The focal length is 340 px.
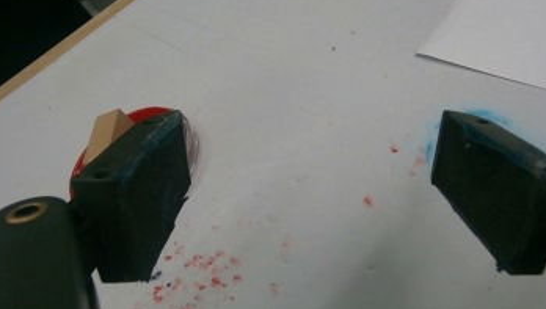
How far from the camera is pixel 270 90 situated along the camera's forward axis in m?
0.22

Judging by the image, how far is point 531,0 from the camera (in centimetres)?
18.0

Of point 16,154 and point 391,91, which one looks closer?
point 391,91

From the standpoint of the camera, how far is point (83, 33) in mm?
439

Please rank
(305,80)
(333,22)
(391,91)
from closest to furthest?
1. (391,91)
2. (305,80)
3. (333,22)

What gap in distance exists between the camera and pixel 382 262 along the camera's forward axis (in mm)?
131

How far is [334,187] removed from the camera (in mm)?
159

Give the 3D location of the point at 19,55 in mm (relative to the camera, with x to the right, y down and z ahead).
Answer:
(-1055, -413, 1476)

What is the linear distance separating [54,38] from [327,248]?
1744 millimetres

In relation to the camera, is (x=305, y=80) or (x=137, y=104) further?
(x=137, y=104)

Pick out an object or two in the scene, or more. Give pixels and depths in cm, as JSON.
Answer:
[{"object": "wooden stamp", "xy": [110, 129], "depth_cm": 18.4}]

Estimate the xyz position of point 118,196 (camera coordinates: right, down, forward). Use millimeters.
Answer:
(-32, 9, 72)

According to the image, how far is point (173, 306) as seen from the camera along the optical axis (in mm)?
153

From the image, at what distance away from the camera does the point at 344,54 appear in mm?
210

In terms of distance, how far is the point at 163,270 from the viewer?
0.17m

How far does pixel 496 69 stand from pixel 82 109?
29.6 cm

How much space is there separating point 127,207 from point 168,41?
0.26 meters

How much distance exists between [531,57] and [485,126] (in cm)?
10.7
